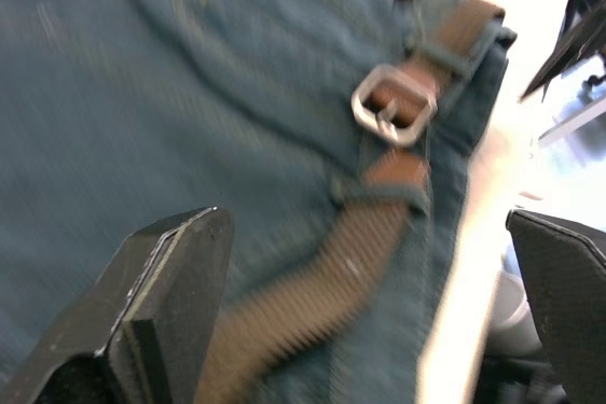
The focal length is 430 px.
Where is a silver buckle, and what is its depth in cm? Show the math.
Pixel: (380, 122)
Edge pixels: (360, 84), (425, 126)
Size in the image = sqrt((425 - 360)^2 + (126 - 84)^2) = 77 px
True size ≈ 4.1 cm
Distance from the camera = focal length * true size / size in the image = 430 * 4.1 / 77 = 22.9 cm
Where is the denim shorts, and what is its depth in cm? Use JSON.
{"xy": [176, 81], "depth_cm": 18.3}
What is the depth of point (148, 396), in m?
0.064
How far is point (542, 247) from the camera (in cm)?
8.8
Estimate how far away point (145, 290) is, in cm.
6.3
